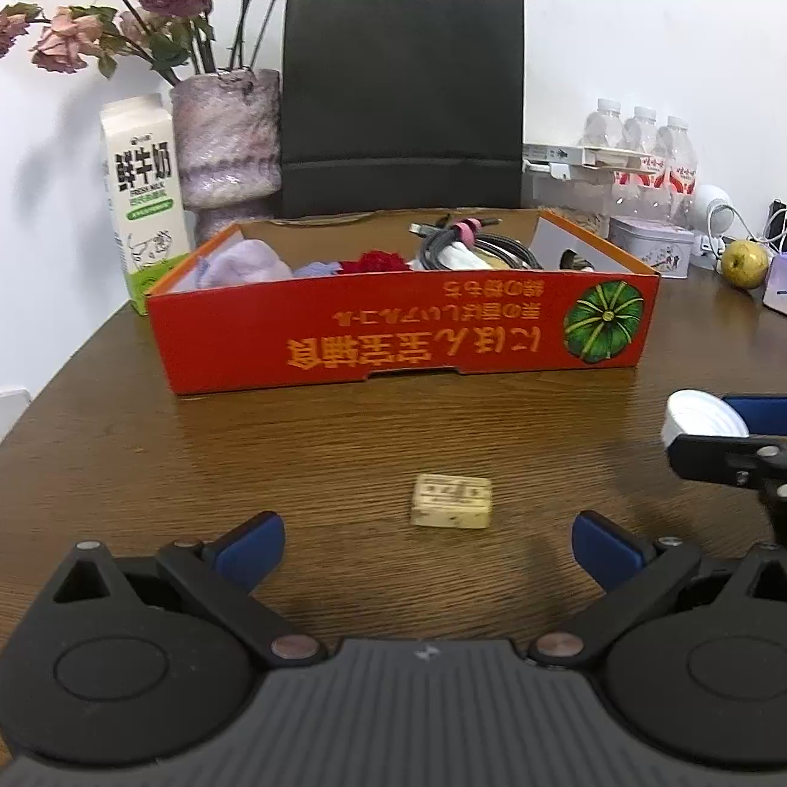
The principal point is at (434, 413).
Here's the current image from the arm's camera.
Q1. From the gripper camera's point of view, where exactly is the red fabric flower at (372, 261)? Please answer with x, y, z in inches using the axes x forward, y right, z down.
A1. (11.7, -1.5, -3.8)

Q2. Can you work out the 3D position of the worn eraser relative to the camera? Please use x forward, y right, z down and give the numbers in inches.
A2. (7.0, 0.3, 1.5)

